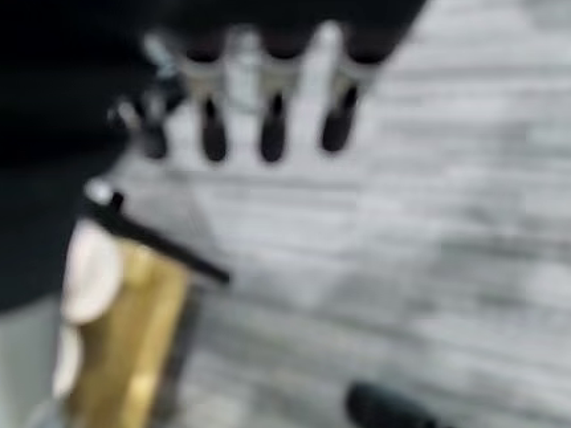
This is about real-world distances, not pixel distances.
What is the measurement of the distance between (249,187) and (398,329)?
379 mm

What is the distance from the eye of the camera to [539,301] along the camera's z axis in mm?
592

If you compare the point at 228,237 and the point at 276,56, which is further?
the point at 228,237

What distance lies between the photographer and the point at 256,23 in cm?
9.1

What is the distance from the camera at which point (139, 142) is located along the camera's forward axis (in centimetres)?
16.4

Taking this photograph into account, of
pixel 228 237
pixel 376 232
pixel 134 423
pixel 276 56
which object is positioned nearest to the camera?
pixel 276 56

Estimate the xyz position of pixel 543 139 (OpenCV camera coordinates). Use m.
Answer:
(0.386, -0.110, 0.671)

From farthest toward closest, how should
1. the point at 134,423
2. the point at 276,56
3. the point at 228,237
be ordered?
the point at 228,237
the point at 134,423
the point at 276,56

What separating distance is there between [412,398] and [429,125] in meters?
0.44

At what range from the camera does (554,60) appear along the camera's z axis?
0.71m

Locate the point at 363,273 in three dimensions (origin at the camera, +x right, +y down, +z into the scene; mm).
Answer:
(124, 96, 679)

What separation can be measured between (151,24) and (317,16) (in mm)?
37

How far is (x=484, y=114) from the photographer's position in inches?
28.22

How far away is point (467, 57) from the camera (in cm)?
76.8

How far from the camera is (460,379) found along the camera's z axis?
0.58 meters

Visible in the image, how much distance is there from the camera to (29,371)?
0.12 meters

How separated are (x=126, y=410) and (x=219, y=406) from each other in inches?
6.04

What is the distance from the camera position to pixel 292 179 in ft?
2.60

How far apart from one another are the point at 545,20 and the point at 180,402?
0.89 meters

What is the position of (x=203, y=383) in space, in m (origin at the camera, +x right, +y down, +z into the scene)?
(-0.141, 0.291, 0.695)

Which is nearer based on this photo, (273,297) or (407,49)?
(273,297)

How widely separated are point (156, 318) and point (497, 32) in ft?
2.46

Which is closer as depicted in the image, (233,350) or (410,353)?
(410,353)
